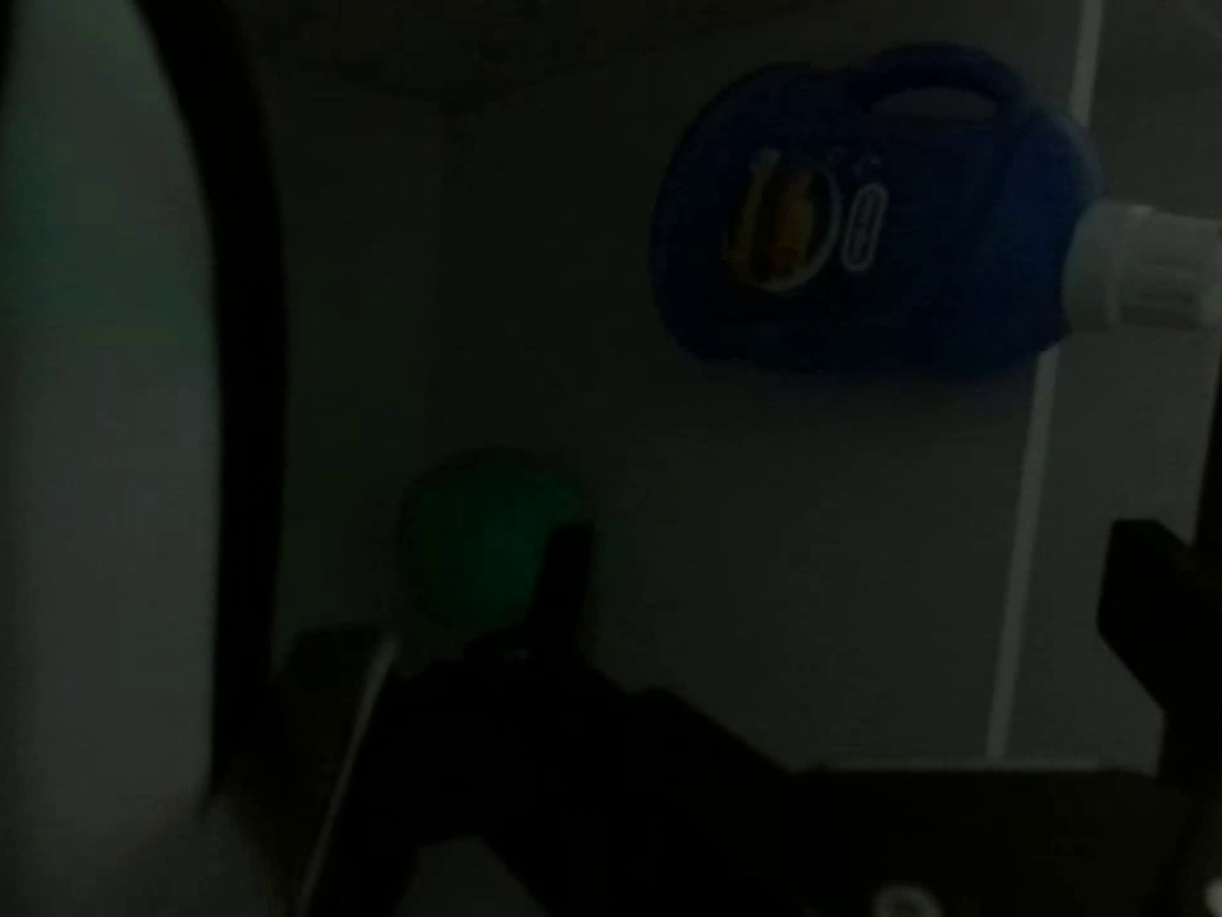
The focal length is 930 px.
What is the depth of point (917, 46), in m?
0.209
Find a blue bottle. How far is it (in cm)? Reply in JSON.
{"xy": [882, 240], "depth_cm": 20.0}
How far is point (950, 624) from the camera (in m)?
0.223
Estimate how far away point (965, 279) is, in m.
0.194
